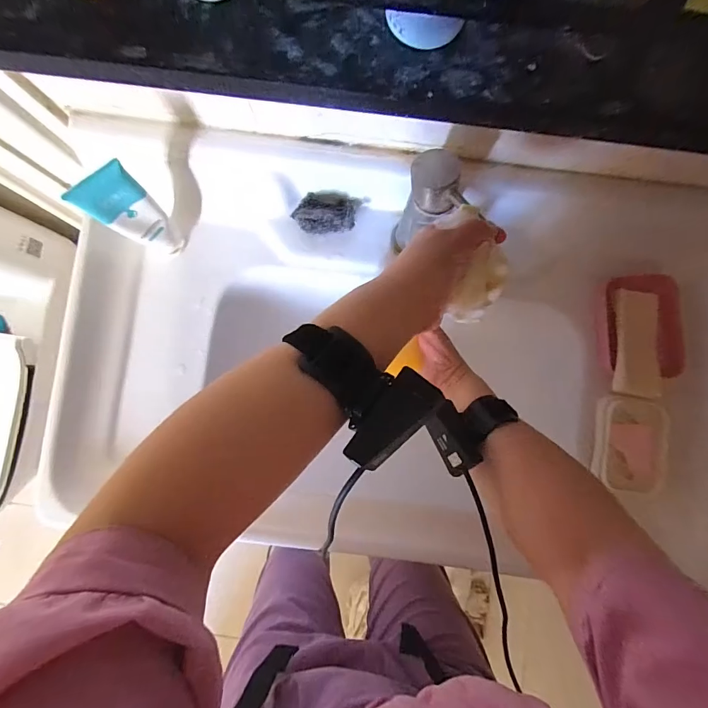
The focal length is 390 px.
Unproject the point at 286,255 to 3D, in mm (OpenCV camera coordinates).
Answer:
(-91, -132, 528)

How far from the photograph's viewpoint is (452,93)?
21.2cm

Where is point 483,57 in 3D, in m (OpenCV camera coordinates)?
(0.069, -0.160, 0.212)

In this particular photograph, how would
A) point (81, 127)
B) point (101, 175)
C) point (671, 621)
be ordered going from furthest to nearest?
point (81, 127) > point (101, 175) > point (671, 621)

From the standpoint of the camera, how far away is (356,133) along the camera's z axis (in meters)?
0.436

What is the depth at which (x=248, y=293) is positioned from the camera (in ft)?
1.753

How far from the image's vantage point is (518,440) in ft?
1.223

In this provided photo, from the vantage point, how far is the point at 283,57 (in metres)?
0.213

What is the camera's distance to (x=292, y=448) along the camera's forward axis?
0.798 feet

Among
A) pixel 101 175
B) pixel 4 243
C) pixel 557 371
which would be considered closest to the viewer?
pixel 101 175

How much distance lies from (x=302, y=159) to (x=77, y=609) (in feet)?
1.496

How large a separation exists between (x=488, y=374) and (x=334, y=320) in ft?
1.376

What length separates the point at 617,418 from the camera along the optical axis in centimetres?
52.5

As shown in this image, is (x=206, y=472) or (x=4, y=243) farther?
(x=4, y=243)

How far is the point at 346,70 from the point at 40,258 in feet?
2.765

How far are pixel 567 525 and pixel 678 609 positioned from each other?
88 mm

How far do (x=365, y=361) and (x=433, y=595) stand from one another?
1.808ft

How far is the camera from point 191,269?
519mm

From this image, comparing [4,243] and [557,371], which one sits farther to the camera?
[4,243]

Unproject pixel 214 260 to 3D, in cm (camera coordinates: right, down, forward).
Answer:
(-18.5, -12.3, 52.0)

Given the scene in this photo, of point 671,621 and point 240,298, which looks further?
point 240,298

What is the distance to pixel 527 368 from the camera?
0.574m

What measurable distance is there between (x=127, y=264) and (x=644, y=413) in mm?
687
